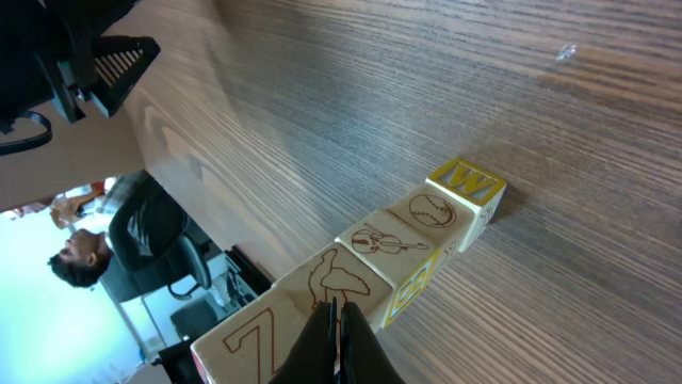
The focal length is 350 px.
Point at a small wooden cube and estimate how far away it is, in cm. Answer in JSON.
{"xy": [387, 244], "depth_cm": 13.2}
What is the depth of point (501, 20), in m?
0.142
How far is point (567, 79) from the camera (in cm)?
13.3
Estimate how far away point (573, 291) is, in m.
0.167
